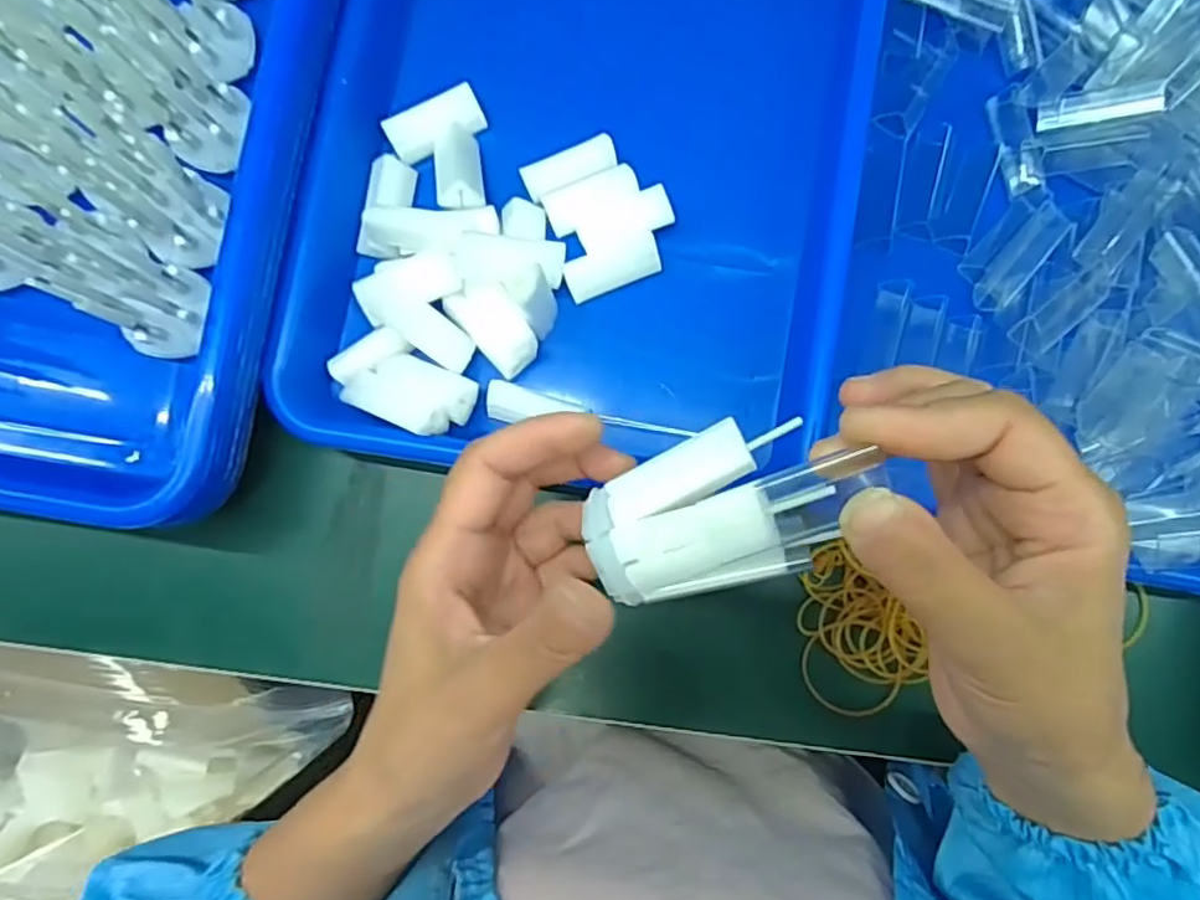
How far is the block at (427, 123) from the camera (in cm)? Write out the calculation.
Endpoints: (390, 145), (479, 102)
True size: about 4.7 cm
Apparent size = sqrt((479 - 390)^2 + (145 - 102)^2) = 99 px
Focal length: about 700 px
Distance = focal length * true size / apparent size = 700 * 4.7 / 99 = 33.2 cm
